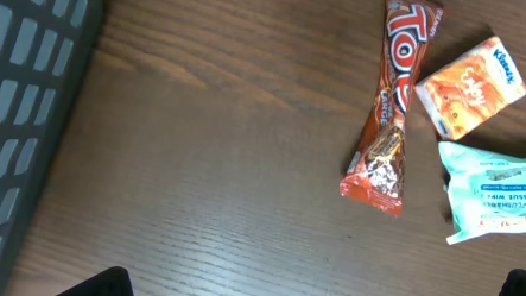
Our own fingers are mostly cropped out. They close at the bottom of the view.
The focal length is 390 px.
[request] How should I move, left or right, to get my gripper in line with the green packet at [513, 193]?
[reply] right
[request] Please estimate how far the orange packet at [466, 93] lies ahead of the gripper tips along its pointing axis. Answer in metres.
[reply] 0.218 metres
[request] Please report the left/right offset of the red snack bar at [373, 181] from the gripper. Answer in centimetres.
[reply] right: 4.6 centimetres
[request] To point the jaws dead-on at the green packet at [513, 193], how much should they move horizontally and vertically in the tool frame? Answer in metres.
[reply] right: 0.150 metres; down: 0.081 metres
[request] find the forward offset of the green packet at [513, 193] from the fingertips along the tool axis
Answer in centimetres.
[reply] 17.7 centimetres
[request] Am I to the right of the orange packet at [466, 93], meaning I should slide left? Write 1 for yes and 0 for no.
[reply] 0
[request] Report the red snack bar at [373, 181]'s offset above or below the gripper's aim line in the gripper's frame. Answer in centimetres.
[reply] down: 7.9 centimetres
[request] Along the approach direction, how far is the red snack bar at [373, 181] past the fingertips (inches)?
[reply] 7.5 inches
